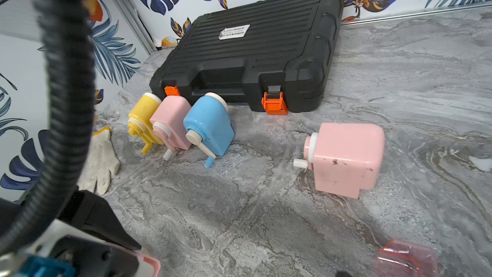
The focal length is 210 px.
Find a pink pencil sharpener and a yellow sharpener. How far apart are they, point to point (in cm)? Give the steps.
Pink pencil sharpener: pixel (343, 151), depth ~ 22.1 cm
Yellow sharpener: pixel (140, 126), depth ~ 40.6 cm
Offset in the image plane ~ 29.9 cm
Depth offset = 40.6 - 22.1 = 18.5 cm
Distance = sqrt(offset in the image plane**2 + depth offset**2) = sqrt(29.9**2 + 18.5**2) = 35.2 cm
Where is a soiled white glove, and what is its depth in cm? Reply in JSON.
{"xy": [102, 164], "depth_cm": 48.3}
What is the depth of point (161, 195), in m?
0.381
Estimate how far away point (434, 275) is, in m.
0.203
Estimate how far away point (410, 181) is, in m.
0.256
